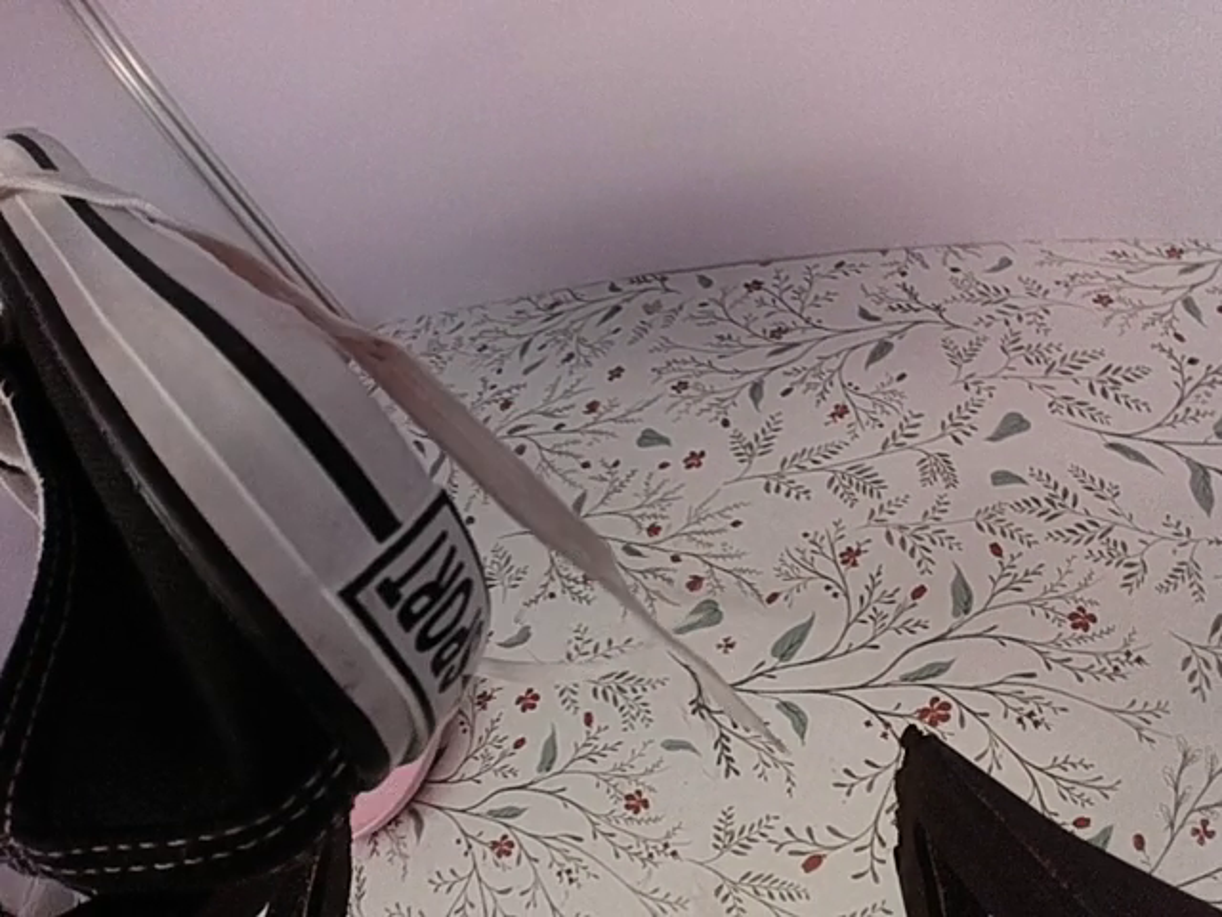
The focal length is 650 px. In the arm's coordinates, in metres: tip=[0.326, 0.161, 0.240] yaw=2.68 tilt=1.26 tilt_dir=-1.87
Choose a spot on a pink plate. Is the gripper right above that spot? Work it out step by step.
Pink plate: pixel (375, 807)
Where the gripper would land: (846, 885)
Offset right in the image ~ -0.282 m
Offset up in the image ~ 0.065 m
Image right, in the arm's axes = (cos(yaw), sin(yaw)) = (cos(2.68), sin(2.68)) = (-0.895, 0.445)
Image up, in the arm's axes = (-sin(yaw), cos(yaw)) = (-0.445, -0.895)
Move = offset right * image right + offset up * image up = -0.282 * (-0.895, 0.445) + 0.065 * (-0.445, -0.895) = (0.223, -0.184) m
Goal = tip + move = (0.326, 0.161) + (0.223, -0.184) = (0.549, -0.023) m
Distance to move = sqrt(0.223**2 + (-0.184)**2) = 0.289 m
Lined up (within 0.02 m)? 0.289 >= 0.02, so no
